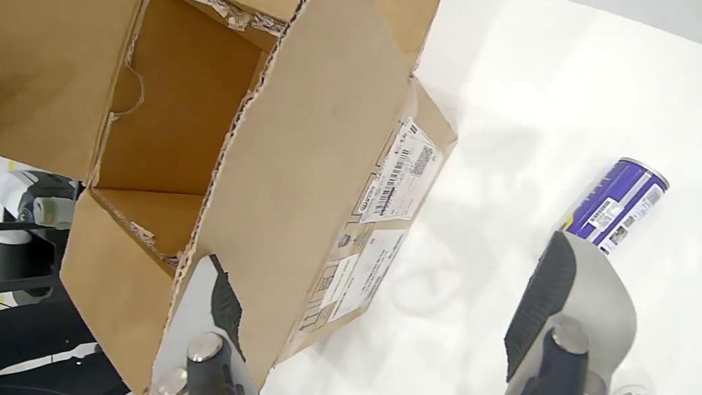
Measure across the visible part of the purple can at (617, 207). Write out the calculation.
Real size: about 4.3 cm
Endpoints: (593, 186), (634, 223)
Apparent size = sqrt((634 - 593)^2 + (223 - 186)^2) = 55 px
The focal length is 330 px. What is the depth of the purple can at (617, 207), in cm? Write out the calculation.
Depth = focal length * real size / apparent size = 330 * 4.3 / 55 = 25.8 cm
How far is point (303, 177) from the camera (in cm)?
15.8
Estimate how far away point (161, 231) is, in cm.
33.6
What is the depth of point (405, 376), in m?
0.378
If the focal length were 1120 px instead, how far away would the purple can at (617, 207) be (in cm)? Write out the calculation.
Depth = focal length * real size / apparent size = 1120 * 4.3 / 55 = 87.6 cm
